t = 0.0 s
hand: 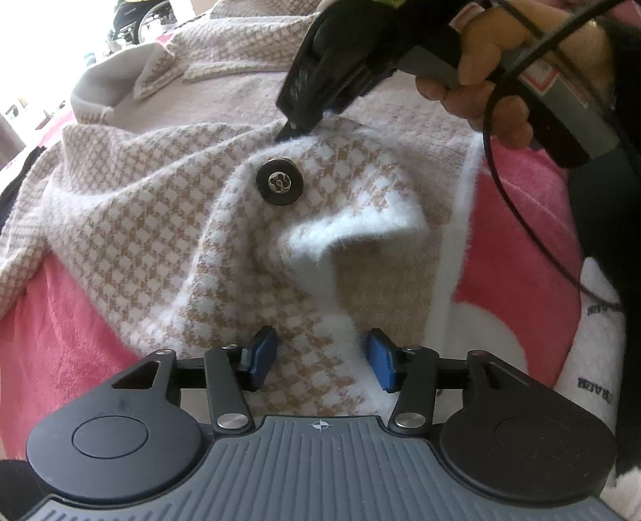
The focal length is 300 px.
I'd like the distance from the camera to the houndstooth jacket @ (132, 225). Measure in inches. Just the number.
6.3
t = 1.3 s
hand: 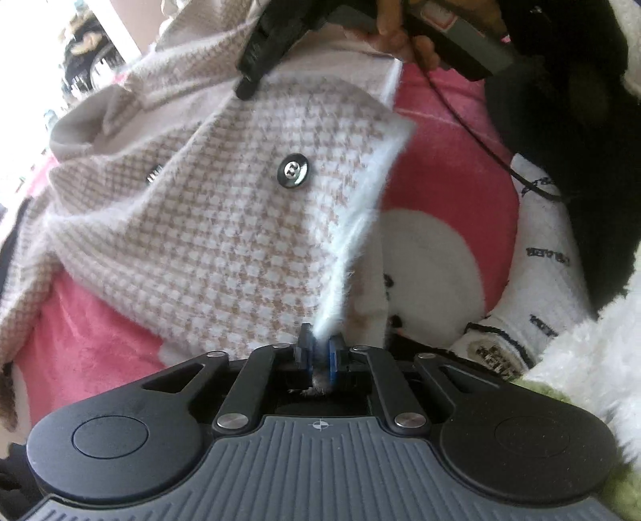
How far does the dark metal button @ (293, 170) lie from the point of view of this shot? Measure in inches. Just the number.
7.1
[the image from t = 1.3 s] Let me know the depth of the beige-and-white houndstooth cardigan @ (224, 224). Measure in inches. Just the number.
7.2
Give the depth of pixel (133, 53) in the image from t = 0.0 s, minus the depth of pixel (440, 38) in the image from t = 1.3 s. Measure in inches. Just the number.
6.2
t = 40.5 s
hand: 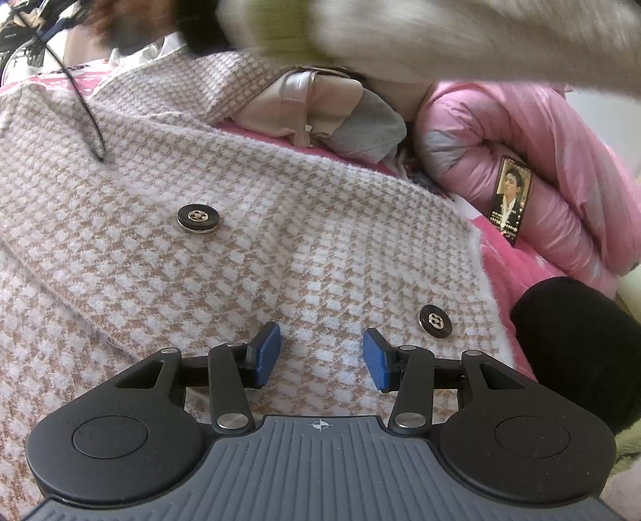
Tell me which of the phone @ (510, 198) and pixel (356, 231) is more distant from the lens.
phone @ (510, 198)
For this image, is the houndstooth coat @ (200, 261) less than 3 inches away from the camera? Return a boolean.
False
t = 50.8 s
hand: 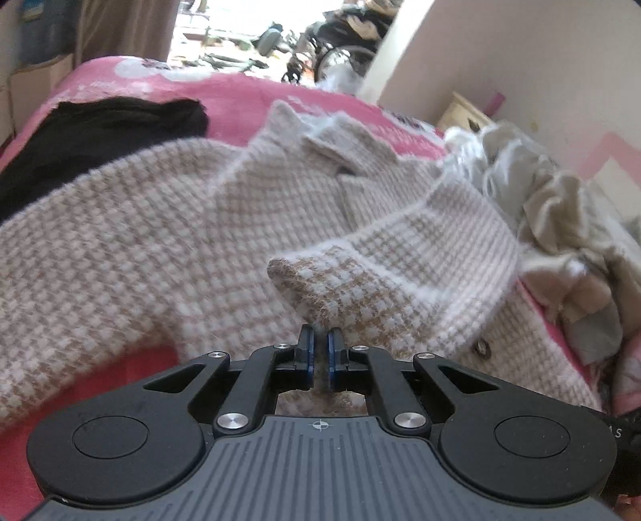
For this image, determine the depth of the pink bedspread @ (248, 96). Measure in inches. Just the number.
16.4
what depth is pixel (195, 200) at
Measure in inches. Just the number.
8.8
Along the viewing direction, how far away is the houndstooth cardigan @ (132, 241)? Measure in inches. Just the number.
7.0
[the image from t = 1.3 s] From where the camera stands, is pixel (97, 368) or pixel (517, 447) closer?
pixel (517, 447)
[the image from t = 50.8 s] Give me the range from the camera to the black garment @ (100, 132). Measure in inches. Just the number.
9.1
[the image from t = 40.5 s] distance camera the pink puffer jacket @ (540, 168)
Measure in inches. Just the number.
17.0
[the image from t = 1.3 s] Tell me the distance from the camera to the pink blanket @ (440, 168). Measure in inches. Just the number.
7.9
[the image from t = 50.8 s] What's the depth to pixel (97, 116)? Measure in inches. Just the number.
9.6
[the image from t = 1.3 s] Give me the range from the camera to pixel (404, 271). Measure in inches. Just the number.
6.9
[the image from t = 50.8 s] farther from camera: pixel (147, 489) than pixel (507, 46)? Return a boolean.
False
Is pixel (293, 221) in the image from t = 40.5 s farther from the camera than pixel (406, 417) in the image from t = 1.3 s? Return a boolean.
True
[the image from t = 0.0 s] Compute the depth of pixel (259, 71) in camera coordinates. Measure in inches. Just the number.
10.9
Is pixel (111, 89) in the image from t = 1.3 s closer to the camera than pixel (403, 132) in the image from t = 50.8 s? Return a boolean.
True
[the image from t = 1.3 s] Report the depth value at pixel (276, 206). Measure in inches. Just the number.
7.1
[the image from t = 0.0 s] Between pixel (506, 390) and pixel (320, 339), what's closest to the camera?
pixel (506, 390)
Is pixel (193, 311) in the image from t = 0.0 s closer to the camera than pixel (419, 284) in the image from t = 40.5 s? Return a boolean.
True
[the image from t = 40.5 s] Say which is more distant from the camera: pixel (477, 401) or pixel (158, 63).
pixel (158, 63)
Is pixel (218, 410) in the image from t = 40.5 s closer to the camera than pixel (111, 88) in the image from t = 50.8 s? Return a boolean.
True
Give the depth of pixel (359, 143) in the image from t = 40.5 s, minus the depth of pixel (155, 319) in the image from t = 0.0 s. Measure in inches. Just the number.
9.3
